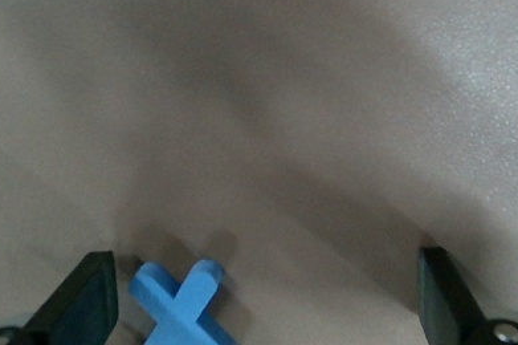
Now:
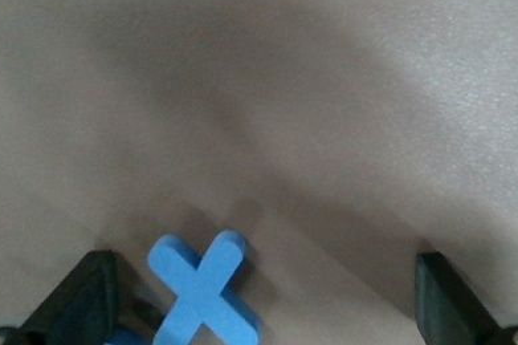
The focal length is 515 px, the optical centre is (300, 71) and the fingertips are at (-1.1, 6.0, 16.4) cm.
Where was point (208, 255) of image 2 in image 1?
[185, 285]
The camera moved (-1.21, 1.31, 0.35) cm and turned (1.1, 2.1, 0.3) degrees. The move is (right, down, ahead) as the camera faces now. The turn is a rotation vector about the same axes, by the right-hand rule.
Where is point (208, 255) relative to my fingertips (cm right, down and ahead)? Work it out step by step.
Match in image 1: (185, 285)
Lens distortion: small
With the camera's turn undone = (185, 285) rotated by (-1.1, -2.1, -0.3) degrees = (165, 299)
Parallax in y = 299 - 255 = 44 px
Pixels from centre = 299 - 71 = 228 px
Depth = (focal length * move down - pixels from centre * move ahead) / parallax = (515 * 1.31 - 228 * 0.35) / 44 = (674.65 - 79.8) / 44 = 594.85 / 44 = 13.5 cm
Right of the camera = (x - centre x) * depth / focal length = (208 - 300) * 13.5 / 515 = -2.4 cm
Down from the camera = (y - centre y) * depth / focal length = (255 - 71) * 13.5 / 515 = 4.8 cm
From the fingertips = (right, down, depth) - fingertips = (-2.4, 4.8, 13.5) - (-1.1, 6.0, 16.4) = (-1.3, -1.2, -2.9) cm
Would closing now pinch that exact spot? maybe
